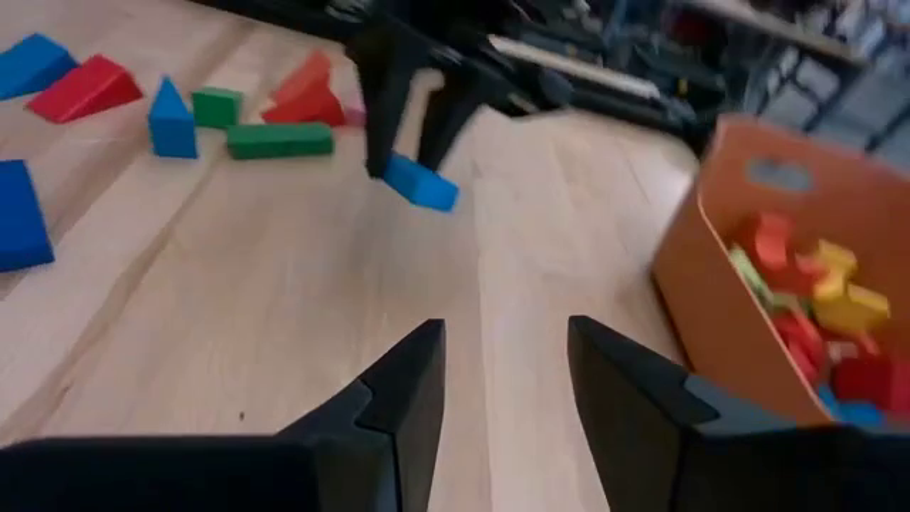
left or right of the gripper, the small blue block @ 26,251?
left

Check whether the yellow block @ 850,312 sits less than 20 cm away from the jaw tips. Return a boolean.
false

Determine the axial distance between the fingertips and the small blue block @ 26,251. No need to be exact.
11 cm

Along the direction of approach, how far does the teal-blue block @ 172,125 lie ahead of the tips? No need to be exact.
21 cm

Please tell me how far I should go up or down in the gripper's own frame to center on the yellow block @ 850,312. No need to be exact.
down 9 cm

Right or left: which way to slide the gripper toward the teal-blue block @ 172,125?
left

